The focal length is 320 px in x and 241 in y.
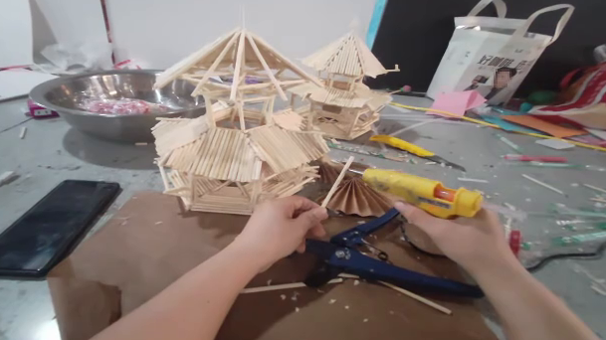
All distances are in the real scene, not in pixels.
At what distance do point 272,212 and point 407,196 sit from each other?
12.8 cm

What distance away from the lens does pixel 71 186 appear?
0.404 m

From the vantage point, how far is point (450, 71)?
36.07 inches

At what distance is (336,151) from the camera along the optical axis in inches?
23.35

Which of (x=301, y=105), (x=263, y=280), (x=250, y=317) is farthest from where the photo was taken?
(x=301, y=105)

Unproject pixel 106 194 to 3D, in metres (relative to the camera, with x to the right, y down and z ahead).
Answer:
(-0.257, 0.042, 0.401)

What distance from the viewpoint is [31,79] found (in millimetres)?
737

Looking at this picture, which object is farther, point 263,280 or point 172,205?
point 172,205

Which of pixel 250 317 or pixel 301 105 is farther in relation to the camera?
pixel 301 105

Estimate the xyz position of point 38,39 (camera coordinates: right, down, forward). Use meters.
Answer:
(-0.789, -0.514, 0.813)

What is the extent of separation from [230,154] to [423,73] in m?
0.876

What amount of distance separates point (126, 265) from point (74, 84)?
439 millimetres

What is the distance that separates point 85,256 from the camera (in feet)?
1.055

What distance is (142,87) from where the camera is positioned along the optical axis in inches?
23.16

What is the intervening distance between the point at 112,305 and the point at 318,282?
0.186 meters

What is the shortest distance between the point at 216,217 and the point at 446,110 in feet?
2.382

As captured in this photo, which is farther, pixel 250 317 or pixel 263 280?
pixel 263 280

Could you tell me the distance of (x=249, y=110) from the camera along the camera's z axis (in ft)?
1.410

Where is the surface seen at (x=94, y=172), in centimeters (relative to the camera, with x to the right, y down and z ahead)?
(-30.9, 0.6, 44.8)

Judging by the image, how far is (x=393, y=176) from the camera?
0.314 m

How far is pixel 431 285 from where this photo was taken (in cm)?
34.5

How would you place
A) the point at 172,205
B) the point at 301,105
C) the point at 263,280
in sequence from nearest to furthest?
the point at 263,280 → the point at 172,205 → the point at 301,105

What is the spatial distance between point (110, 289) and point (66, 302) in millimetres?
36
